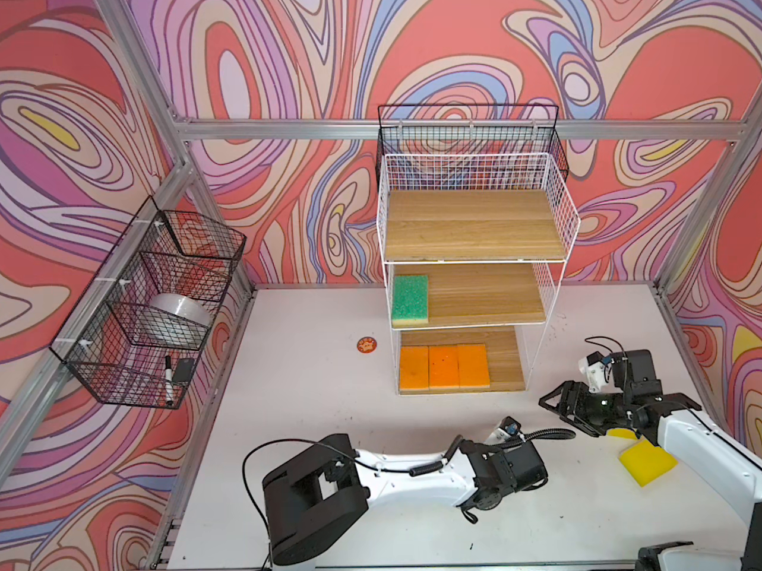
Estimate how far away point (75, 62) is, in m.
0.688
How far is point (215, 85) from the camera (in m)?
0.864
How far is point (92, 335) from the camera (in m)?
0.657
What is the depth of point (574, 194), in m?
1.059
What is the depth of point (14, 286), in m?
0.579
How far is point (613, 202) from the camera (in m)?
1.082
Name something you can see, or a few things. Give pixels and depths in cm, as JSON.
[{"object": "pale yellow sponge orange underside", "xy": [473, 370], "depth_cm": 102.4}, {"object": "green sponge", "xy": [410, 295], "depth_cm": 84.6}, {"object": "silver tape roll", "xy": [180, 314], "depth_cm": 71.5}, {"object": "white wire wooden shelf rack", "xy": [490, 235], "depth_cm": 74.0}]
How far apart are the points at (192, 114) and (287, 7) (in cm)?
29.9
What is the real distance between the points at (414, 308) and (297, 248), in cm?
51.8
